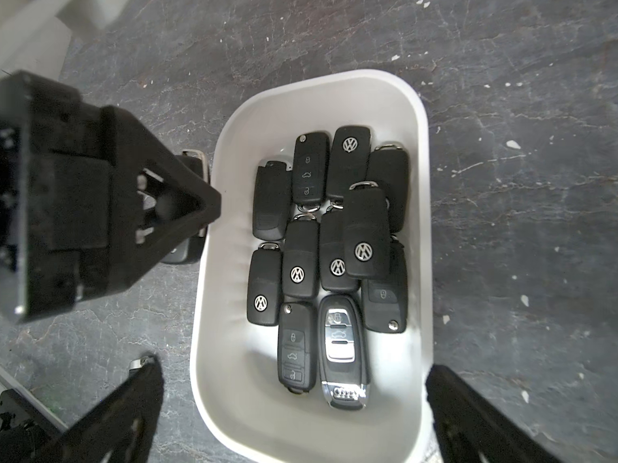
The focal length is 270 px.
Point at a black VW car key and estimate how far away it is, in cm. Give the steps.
Location: (351, 136)
Edge pixels: (342, 198), (354, 125)
Apparent size = √((354 − 342)² + (198 − 125)²) = 74 px
Real size ≈ 6.0 cm
Distance = focal length × real size ÷ apparent size = 270 × 6.0 ÷ 74 = 21.9 cm
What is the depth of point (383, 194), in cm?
20.5
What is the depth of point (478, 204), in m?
0.21
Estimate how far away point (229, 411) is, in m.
0.20
